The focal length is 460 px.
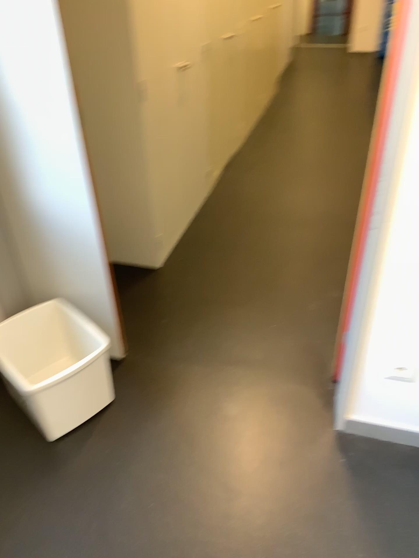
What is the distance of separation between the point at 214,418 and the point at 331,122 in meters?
3.86

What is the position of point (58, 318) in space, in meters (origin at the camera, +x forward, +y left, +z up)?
(1.94, 0.63, -0.19)

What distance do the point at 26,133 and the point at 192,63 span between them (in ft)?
5.22

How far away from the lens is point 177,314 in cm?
231

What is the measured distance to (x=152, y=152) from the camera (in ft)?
7.84

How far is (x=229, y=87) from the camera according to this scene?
3785mm

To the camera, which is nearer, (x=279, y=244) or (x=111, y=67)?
(x=111, y=67)

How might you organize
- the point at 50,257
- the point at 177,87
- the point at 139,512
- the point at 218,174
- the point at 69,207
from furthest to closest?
1. the point at 218,174
2. the point at 177,87
3. the point at 50,257
4. the point at 69,207
5. the point at 139,512

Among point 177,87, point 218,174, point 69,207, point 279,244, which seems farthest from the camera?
point 218,174

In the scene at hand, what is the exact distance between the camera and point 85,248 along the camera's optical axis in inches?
68.3

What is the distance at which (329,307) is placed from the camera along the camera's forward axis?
2.31m

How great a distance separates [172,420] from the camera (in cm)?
178

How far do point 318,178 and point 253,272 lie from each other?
4.63 ft

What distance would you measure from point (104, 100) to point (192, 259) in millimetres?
994

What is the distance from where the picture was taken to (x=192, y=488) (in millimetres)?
1552

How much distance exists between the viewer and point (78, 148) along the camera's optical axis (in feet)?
5.06

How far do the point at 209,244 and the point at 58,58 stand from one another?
159cm

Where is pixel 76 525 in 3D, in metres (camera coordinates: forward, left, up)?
(1.46, 0.42, -0.79)

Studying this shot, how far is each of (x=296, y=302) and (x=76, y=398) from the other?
3.84ft

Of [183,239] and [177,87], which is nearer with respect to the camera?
[177,87]

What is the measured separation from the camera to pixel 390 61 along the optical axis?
105 cm

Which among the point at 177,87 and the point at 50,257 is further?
the point at 177,87

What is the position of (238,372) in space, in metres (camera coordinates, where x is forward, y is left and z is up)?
(1.97, -0.12, -0.42)
